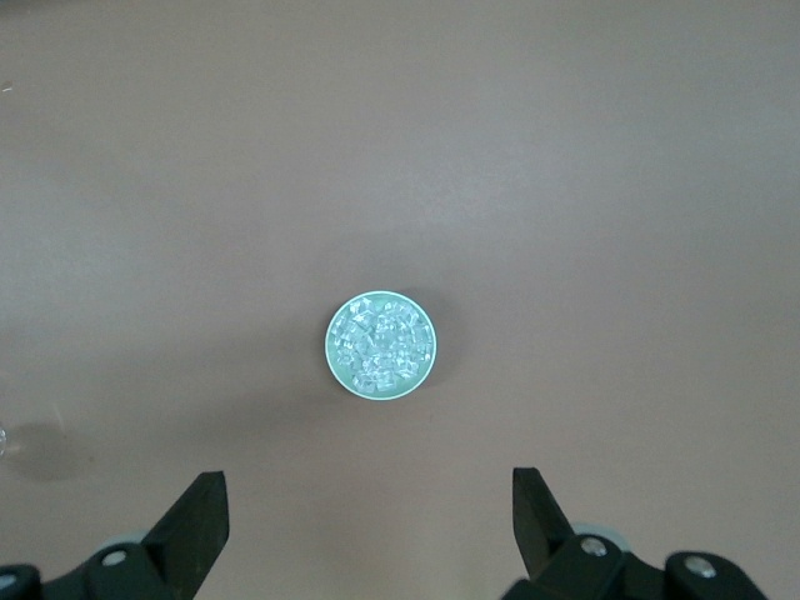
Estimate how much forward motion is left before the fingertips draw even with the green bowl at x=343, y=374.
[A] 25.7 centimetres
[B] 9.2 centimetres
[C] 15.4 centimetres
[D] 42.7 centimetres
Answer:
[D] 42.7 centimetres
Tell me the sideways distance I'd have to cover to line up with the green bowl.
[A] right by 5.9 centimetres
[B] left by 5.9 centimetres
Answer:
[B] left by 5.9 centimetres
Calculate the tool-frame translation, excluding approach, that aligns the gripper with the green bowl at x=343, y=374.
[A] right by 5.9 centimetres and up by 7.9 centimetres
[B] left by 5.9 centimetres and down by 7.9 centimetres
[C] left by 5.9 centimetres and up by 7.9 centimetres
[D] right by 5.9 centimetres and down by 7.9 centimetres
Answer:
[B] left by 5.9 centimetres and down by 7.9 centimetres
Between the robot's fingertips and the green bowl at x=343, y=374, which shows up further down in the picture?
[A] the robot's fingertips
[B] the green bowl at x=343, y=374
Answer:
[A] the robot's fingertips
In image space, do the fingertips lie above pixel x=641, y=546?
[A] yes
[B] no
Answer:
[A] yes
